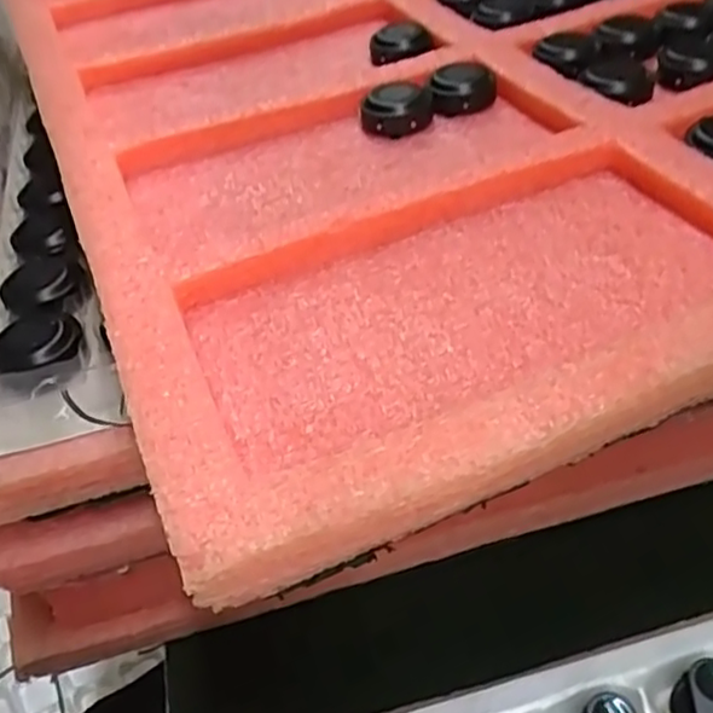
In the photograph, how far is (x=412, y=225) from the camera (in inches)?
9.78

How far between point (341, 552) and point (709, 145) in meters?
0.19

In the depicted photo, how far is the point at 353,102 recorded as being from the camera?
31.2 centimetres

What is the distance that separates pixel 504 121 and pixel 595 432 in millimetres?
171

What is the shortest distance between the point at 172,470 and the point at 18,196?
8.34 inches

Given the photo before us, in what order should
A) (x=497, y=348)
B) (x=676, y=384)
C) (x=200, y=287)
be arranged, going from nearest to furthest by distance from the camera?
(x=676, y=384) → (x=497, y=348) → (x=200, y=287)

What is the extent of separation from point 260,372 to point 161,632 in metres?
0.17

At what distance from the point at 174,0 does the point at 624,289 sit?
1.100 feet

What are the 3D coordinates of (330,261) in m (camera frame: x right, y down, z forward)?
(-0.008, -0.030, 0.241)

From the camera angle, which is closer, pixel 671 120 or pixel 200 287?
pixel 200 287

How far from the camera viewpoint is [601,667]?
29.0cm

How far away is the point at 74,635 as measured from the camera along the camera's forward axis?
31.2cm

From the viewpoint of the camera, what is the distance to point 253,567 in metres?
0.16

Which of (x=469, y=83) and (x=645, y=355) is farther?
(x=469, y=83)

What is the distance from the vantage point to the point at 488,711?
0.930 feet

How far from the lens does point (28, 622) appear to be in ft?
1.02

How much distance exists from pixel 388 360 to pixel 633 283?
0.08m

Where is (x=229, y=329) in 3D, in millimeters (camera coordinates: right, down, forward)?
(-39, -8, 228)

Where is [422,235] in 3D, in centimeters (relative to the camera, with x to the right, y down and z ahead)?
(2.2, -4.0, 24.9)

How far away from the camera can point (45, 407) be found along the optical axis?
0.801ft

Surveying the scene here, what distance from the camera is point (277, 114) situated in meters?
0.31

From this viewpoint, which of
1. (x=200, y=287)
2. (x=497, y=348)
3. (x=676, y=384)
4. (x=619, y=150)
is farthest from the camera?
(x=619, y=150)

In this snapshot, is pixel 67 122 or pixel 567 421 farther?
pixel 67 122
